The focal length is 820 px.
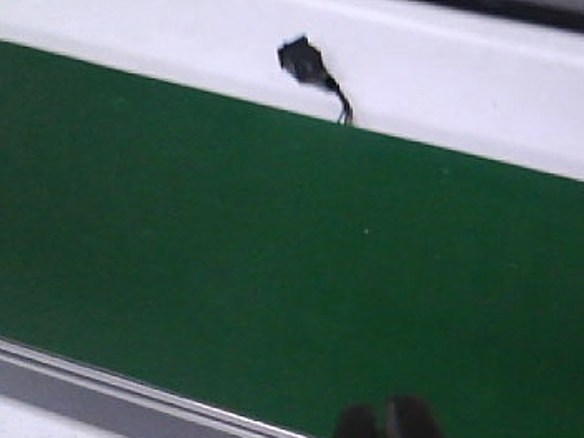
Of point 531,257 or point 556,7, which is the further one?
point 556,7

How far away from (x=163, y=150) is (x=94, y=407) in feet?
0.381

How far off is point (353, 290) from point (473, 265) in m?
0.050

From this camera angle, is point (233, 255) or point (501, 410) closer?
point (501, 410)

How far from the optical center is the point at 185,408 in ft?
1.044

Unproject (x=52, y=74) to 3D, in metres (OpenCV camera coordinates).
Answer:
(-0.116, -0.070, 0.418)

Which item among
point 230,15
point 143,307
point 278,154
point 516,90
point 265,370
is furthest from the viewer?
point 230,15

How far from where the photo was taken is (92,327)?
0.331m

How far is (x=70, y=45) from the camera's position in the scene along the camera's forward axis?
20.95 inches

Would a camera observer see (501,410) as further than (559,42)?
No

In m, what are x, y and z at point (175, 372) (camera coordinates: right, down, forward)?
(-0.044, 0.058, 0.315)

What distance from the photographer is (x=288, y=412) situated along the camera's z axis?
30.1 cm

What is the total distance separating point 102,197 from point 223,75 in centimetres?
15.9

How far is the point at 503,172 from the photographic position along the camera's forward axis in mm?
353

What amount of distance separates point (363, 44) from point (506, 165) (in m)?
0.181

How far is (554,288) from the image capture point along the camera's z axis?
0.318 metres

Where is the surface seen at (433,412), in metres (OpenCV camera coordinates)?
(0.051, 0.070, 0.294)

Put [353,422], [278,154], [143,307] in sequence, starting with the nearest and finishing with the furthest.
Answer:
[353,422]
[143,307]
[278,154]

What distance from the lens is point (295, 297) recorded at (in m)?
0.329

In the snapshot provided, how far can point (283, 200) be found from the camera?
14.07 inches

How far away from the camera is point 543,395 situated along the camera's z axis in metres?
0.292

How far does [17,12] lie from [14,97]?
0.168 meters

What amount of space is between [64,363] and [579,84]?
32.3 cm
